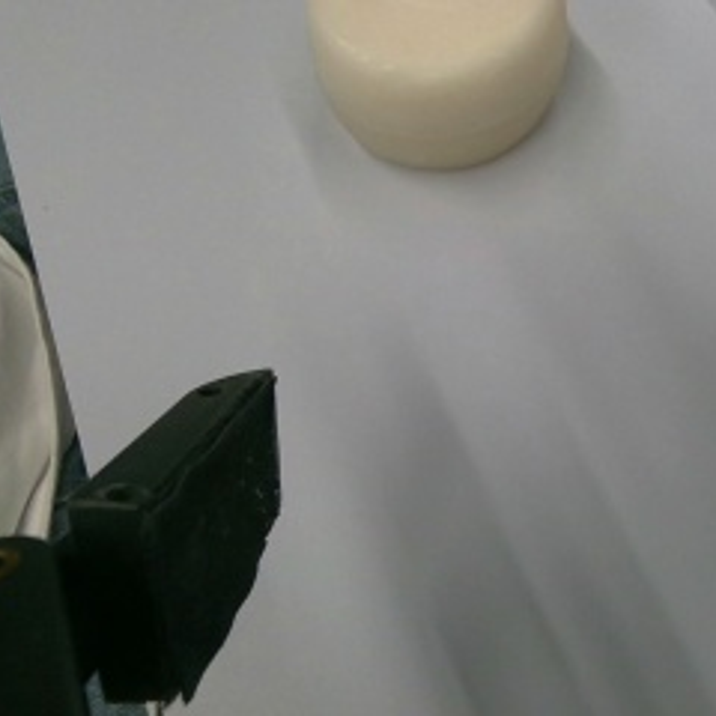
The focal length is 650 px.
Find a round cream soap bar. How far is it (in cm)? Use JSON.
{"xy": [440, 76], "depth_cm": 14.6}
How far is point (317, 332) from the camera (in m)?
0.16
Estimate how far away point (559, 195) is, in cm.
16.7
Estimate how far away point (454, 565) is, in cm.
13.7
